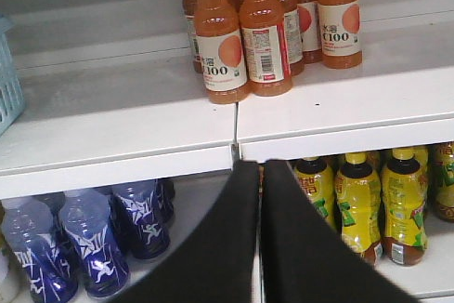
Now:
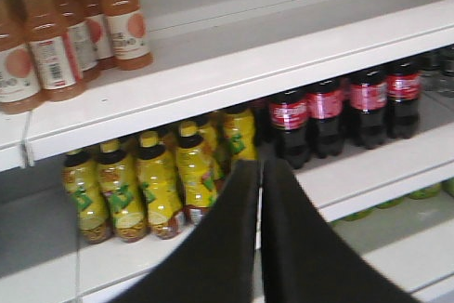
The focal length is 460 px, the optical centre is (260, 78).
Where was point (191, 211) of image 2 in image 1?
[392, 246]
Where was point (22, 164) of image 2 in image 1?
[232, 166]
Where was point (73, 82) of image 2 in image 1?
[282, 77]
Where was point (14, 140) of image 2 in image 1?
[226, 139]
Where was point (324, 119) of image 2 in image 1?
out of view
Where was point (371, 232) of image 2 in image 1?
out of view
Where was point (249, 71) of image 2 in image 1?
out of view
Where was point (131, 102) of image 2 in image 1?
[348, 111]
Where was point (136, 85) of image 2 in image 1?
[350, 89]
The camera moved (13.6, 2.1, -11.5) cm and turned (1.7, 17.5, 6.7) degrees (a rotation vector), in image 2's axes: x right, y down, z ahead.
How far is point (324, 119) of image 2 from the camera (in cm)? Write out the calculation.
Match in image 1: out of view, so can't triangulate
Estimated depth ~ 97.3 cm
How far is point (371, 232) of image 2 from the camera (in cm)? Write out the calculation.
Match in image 1: out of view, so can't triangulate
Estimated depth ~ 114.9 cm
